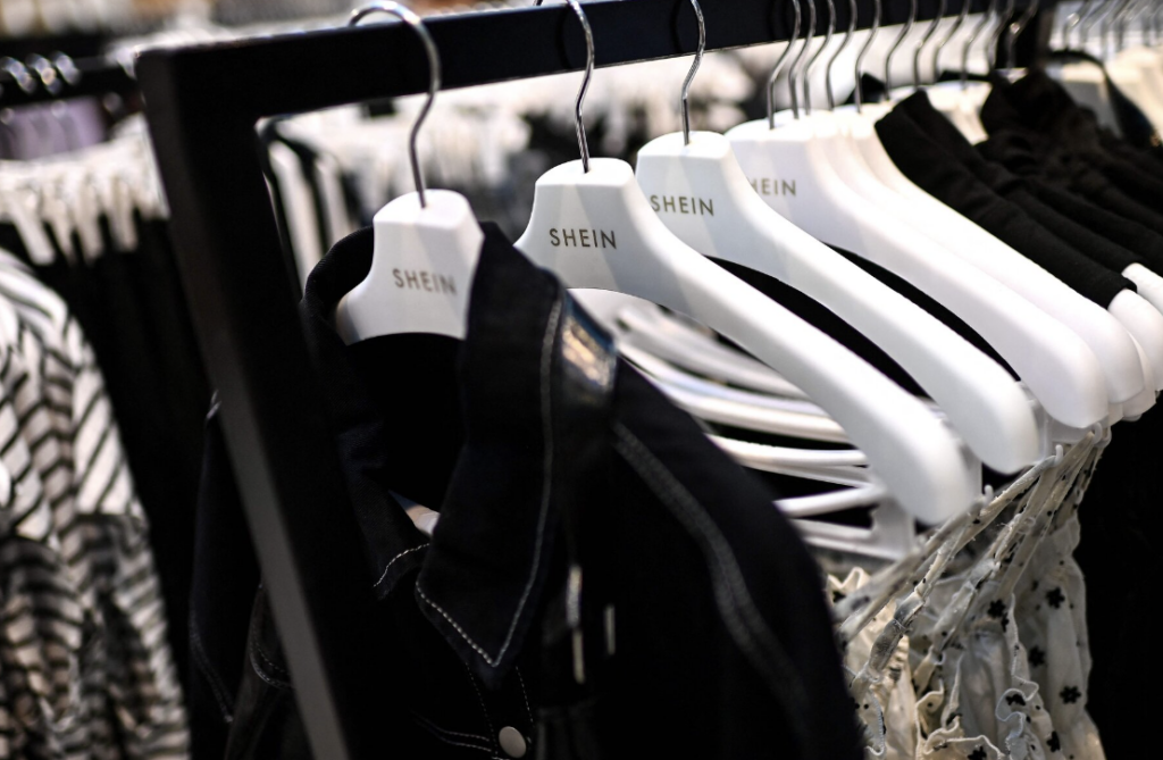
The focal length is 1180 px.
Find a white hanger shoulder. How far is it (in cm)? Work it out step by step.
Location: (716, 298)
Endpoints: (537, 183), (973, 490)
Size in the image = √((973 - 537)² + (490 - 183)²) = 533 px
True size ≈ 27.9 cm
Depth = focal length × true size / size in the image = 1180 × 27.9 / 533 = 61.8 cm
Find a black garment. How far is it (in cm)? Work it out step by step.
Location: (538, 518)
Endpoints: (306, 332), (855, 756)
Size in the image = √((855 - 306)² + (756 - 332)²) = 694 px
True size ≈ 33.4 cm
Depth = focal length × true size / size in the image = 1180 × 33.4 / 694 = 56.8 cm
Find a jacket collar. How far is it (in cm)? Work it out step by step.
Location: (491, 454)
Endpoints: (477, 674), (484, 227)
Size in the image = √((484 - 477)² + (674 - 227)²) = 447 px
True size ≈ 21.7 cm
Depth = focal length × true size / size in the image = 1180 × 21.7 / 447 = 57.3 cm
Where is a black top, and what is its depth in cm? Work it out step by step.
Location: (992, 209)
Endpoints: (876, 126), (1113, 298)
Size in the image = √((1113 - 876)² + (298 - 126)²) = 293 px
True size ≈ 18.7 cm
Depth = focal length × true size / size in the image = 1180 × 18.7 / 293 = 75.3 cm
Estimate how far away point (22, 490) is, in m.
1.015
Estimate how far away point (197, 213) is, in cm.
52.6
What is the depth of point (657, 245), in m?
0.638
